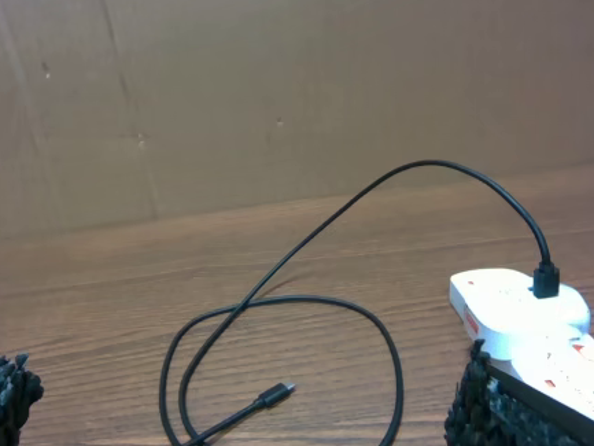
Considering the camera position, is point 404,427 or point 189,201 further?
point 189,201

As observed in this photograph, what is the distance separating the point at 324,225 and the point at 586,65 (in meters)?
0.38

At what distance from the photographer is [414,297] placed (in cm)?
41.8

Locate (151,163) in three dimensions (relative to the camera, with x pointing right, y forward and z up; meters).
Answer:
(-0.204, 0.603, 0.083)

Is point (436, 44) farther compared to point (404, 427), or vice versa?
point (436, 44)

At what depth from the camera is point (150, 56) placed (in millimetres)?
544

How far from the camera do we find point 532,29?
56.5 cm

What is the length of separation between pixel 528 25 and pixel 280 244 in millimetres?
397

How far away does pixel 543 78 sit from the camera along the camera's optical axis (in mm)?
593

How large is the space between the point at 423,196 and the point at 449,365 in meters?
0.30

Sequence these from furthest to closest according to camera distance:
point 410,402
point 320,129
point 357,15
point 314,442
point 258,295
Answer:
point 320,129 > point 357,15 > point 258,295 > point 410,402 > point 314,442

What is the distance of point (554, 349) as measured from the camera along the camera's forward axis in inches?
11.90

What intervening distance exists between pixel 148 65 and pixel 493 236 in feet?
1.49

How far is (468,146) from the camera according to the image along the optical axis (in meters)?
0.62

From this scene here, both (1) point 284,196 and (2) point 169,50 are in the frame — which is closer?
(2) point 169,50

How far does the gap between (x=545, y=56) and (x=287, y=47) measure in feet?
1.04

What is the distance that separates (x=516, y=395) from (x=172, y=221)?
0.58 m

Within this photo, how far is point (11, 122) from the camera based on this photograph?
1.855 feet

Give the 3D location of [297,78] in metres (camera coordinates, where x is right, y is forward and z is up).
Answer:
(-0.001, 0.568, 0.183)

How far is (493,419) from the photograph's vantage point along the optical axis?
87 mm

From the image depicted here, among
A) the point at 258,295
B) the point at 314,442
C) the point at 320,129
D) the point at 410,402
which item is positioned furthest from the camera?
the point at 320,129

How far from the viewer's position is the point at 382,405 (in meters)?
0.31

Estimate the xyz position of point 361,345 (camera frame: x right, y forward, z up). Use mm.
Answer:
(51, 367, -98)
